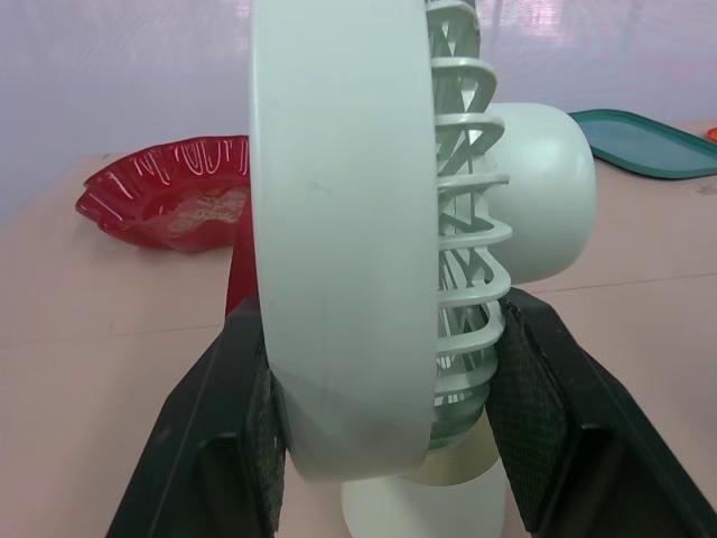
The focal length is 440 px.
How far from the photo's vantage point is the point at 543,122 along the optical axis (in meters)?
0.102

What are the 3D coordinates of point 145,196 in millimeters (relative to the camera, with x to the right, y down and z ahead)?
(-227, -75, 460)

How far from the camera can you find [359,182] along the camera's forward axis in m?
0.061

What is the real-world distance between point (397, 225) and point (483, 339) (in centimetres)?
2.5

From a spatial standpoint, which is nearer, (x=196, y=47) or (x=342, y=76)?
(x=342, y=76)

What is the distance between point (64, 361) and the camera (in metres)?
0.287

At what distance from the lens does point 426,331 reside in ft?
0.205

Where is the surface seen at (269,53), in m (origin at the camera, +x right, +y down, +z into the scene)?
(-0.013, -0.030, 0.062)

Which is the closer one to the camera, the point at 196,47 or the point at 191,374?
the point at 191,374

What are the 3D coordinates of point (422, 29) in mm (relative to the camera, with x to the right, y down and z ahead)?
(9, -35, 64)

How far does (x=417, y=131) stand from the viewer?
6.1 cm

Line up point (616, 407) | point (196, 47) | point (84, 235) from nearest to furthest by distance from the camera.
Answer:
1. point (616, 407)
2. point (84, 235)
3. point (196, 47)

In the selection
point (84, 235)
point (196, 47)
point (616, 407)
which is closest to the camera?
point (616, 407)

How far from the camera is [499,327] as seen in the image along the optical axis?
0.246 feet

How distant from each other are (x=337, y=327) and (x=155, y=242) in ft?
1.230

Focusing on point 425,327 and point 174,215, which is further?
point 174,215

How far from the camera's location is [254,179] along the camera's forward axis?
0.061 m

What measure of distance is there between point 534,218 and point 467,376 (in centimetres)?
4.3

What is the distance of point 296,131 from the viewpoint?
0.060 m

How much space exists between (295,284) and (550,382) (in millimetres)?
39

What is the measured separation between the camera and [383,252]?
6.2 centimetres

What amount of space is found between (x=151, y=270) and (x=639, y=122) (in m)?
0.710

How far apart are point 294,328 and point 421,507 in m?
0.131
